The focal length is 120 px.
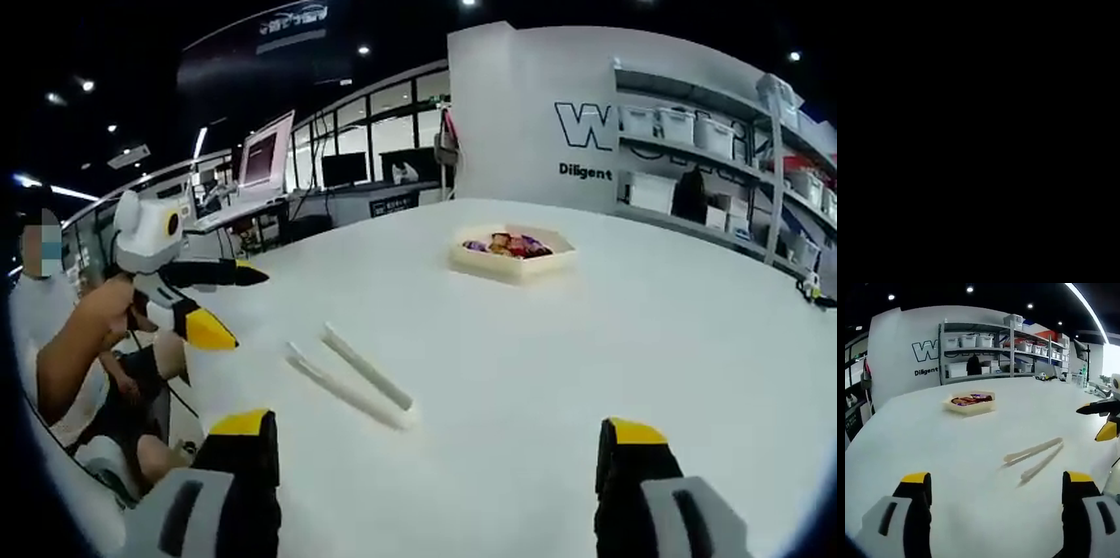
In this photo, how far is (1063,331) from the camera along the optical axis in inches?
118.48

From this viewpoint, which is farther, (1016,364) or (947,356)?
(1016,364)

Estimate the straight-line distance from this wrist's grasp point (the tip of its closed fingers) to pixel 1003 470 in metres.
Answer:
0.077

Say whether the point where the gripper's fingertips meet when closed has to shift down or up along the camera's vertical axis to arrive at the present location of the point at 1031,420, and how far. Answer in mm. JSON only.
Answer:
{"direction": "up", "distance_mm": 52}

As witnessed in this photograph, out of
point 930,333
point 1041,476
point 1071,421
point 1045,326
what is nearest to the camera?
point 1041,476

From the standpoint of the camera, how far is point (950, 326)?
70.27 inches

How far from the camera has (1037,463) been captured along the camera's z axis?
0.193m

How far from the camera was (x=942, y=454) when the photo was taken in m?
0.236

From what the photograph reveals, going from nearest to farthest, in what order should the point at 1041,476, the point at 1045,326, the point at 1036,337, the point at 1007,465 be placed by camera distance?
the point at 1041,476, the point at 1007,465, the point at 1036,337, the point at 1045,326

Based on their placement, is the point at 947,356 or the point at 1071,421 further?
the point at 947,356

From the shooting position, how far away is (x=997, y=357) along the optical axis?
269.7cm

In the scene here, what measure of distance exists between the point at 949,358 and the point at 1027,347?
6.265 feet

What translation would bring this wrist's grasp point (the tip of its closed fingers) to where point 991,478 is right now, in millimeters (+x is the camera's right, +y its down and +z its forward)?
(1, 41, 52)

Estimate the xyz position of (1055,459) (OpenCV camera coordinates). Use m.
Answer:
(0.137, 0.075, 0.193)

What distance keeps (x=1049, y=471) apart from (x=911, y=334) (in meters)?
2.953

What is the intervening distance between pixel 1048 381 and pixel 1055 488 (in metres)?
1.274

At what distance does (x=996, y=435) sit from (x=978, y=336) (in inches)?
91.29

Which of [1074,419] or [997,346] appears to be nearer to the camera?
[1074,419]

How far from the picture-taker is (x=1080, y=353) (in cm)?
129.1

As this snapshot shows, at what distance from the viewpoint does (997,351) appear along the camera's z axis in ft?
8.088

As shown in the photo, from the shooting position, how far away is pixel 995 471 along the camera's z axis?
0.621ft

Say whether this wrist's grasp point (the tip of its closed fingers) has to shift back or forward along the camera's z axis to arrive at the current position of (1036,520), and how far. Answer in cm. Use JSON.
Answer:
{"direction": "back", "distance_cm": 2.3}

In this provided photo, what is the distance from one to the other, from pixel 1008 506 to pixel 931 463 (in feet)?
0.520

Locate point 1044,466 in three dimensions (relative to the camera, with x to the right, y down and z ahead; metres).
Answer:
(0.108, 0.082, 0.182)

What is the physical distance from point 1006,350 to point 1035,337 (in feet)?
4.016

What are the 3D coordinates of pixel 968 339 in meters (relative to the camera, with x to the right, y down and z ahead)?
(-0.300, -1.490, 1.865)

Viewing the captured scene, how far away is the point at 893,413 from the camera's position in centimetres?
49.2
